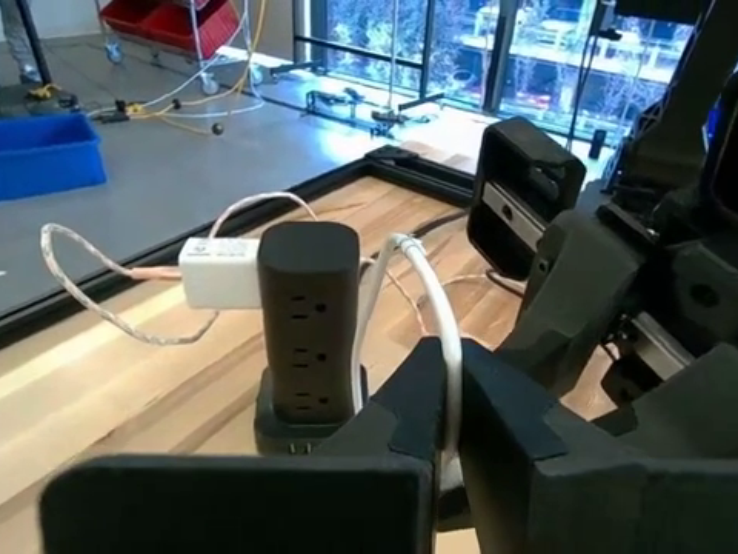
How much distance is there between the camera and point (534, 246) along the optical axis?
0.182 m

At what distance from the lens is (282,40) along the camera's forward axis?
3.976m

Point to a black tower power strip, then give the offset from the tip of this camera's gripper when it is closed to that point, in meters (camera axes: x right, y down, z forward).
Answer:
(308, 330), offset (-0.052, 0.012, 0.196)

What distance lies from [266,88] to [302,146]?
3.749ft

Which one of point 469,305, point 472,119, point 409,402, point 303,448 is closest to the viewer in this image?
point 409,402

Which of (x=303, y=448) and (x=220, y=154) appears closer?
(x=303, y=448)

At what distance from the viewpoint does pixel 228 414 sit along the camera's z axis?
0.393 meters

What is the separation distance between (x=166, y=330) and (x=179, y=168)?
100.33 inches

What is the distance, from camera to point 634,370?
15.8 cm

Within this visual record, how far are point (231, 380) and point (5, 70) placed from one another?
4.226 m

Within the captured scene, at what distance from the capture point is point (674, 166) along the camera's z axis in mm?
485

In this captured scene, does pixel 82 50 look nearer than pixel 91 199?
No

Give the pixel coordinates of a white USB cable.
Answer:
(437,303)

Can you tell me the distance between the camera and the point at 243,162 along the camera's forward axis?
113.60 inches

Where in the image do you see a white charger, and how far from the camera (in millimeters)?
[217,268], 304 millimeters

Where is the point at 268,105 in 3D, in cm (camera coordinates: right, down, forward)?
(-75.2, -128.9, 379.7)

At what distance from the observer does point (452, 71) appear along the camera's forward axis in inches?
137.18

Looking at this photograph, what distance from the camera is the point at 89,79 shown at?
12.591 feet

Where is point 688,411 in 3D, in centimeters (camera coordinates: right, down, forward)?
(7.7, 3.3, 11.6)

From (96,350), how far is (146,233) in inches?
75.16
